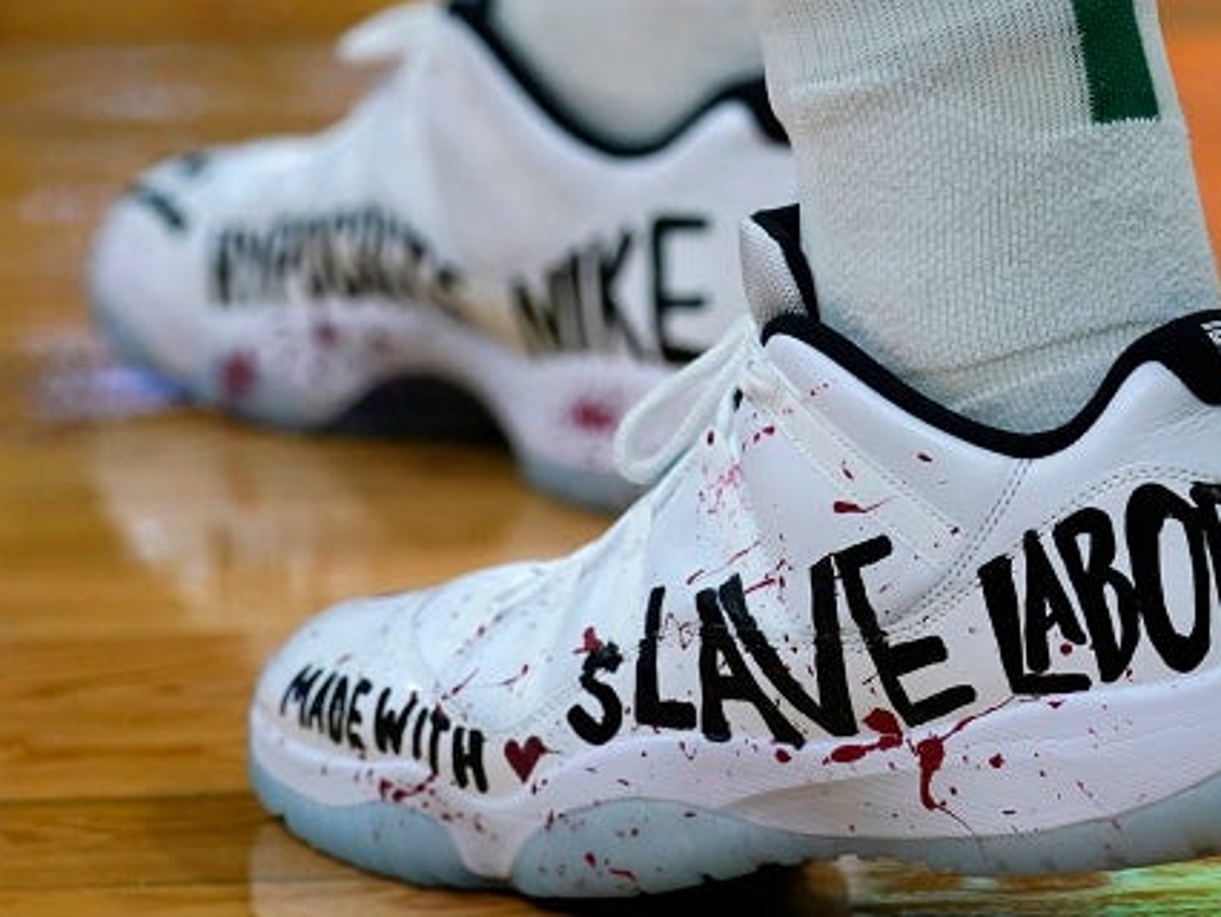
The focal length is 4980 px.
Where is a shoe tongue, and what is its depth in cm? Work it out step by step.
Location: (775, 267)
Opposite edges: (766, 210), (783, 313)
Apparent size = √((783 − 766)² + (313 − 210)²) = 104 px
Actual size ≈ 3.1 cm
Distance from the camera = focal length × actual size ÷ apparent size = 4980 × 3.1 ÷ 104 = 148.4 cm
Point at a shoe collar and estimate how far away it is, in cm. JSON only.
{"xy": [1173, 345], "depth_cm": 137.7}
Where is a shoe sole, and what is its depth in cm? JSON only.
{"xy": [990, 763], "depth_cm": 140.0}
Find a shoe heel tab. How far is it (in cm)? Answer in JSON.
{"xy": [1216, 356], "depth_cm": 137.7}
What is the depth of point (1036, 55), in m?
1.407
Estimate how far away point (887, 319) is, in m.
1.425
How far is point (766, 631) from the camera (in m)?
1.441
